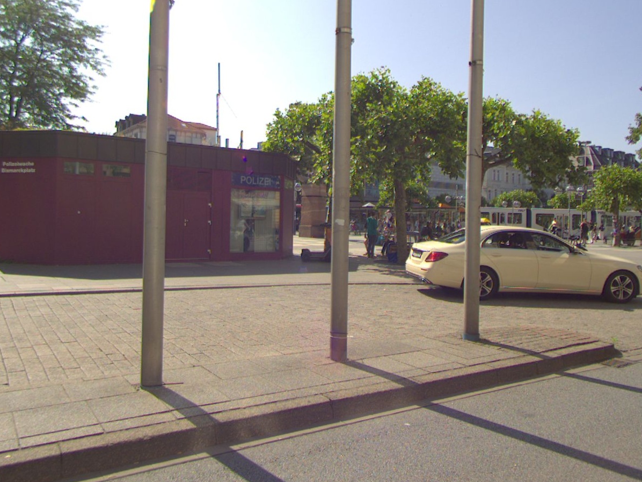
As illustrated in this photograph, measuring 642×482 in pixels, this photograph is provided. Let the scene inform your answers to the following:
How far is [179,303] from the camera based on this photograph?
8.35 m

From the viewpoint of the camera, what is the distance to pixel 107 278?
10247mm

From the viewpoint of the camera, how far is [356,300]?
9636 mm

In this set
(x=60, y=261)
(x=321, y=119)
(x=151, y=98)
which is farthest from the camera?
(x=321, y=119)

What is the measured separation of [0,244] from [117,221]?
296 cm

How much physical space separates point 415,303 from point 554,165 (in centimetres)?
1332

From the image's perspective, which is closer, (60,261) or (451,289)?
(451,289)

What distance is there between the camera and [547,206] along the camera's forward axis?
60.9m

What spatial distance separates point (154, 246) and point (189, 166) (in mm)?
11305

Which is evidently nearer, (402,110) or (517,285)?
(517,285)

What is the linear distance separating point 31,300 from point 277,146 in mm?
12901

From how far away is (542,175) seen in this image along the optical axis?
17404 mm

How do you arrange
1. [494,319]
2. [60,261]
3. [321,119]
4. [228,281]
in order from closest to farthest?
[494,319] → [228,281] → [60,261] → [321,119]

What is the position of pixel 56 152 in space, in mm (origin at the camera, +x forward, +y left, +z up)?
(12763, 6704, 2132)

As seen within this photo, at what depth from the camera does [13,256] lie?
12.9m

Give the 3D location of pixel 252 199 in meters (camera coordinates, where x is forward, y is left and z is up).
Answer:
(16.63, 2.20, 1.29)

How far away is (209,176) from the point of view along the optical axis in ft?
50.8

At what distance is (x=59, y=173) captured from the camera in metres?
12.8

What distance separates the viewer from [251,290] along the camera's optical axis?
9.95 m

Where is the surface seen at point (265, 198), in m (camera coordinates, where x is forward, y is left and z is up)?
(17.07, 1.83, 1.35)

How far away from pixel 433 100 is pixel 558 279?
269 inches

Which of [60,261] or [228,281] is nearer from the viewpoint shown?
[228,281]

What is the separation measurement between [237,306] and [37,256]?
24.7ft
